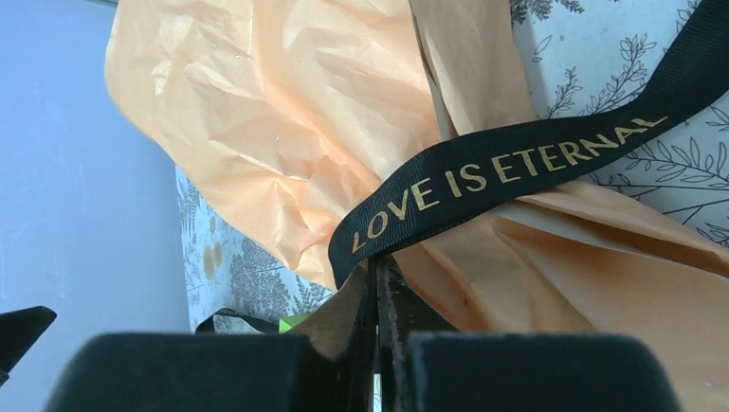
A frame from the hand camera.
Input: I need to know which of pixel x=164, y=44 and pixel x=681, y=1 is farther from the camera. Tell me briefly.
Output: Pixel x=164, y=44 sits farther back.
Input: Need to know the nearer one: pixel x=581, y=67 or pixel x=41, y=23. Tell me briefly.
Output: Looks like pixel x=581, y=67.
Input: what's the real distance pixel x=292, y=213 to pixel x=41, y=23
Tell me briefly.
Output: They're about 72.2 cm apart.
